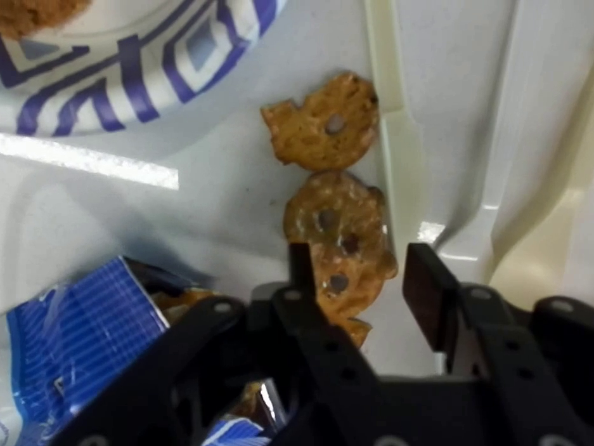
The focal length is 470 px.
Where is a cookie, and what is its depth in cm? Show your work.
Location: (324, 132)
Edges: (275, 151), (377, 106)
Size in pixels = √((377 - 275)² + (151 - 106)²) = 111 px
Actual size ≈ 4.0 cm
Depth = focal length × actual size / size in pixels = 470 × 4.0 / 111 = 16.9 cm
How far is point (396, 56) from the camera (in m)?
0.166
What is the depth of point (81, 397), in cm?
14.3
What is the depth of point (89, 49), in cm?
15.0
